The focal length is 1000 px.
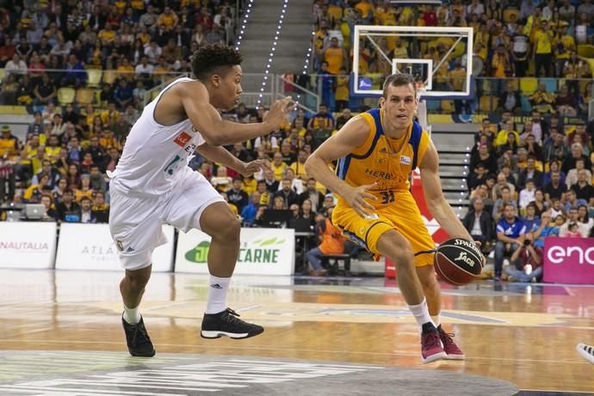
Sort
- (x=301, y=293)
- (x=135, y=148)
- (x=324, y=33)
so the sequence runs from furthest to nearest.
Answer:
(x=324, y=33) → (x=301, y=293) → (x=135, y=148)

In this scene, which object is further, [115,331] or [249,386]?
[115,331]

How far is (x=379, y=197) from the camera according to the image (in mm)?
7375

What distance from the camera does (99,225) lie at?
17875mm

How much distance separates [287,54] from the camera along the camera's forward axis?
24.3 meters

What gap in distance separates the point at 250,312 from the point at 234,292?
2.76 meters

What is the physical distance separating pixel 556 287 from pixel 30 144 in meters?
11.3

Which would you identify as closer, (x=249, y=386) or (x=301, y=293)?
(x=249, y=386)

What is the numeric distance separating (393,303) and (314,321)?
8.34 ft

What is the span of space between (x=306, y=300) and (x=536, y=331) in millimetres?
3550

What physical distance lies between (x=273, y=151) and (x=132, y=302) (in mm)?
13434

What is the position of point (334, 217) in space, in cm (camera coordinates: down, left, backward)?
(14, -28, -748)

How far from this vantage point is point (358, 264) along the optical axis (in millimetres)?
17969

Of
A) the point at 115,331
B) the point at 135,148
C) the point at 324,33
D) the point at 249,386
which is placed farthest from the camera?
the point at 324,33

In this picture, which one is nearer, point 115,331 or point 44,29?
point 115,331

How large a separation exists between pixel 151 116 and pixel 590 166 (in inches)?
560

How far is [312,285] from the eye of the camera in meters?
14.9

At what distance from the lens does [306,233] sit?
57.7 feet

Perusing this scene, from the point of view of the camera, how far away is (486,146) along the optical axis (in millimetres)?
19609

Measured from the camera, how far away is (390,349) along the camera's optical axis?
24.5 ft

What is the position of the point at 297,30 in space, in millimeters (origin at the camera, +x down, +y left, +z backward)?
(-4237, -11, -25391)

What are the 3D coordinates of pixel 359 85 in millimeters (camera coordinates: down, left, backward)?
(-2131, -1184, -19031)

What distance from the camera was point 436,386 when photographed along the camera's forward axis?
18.4ft
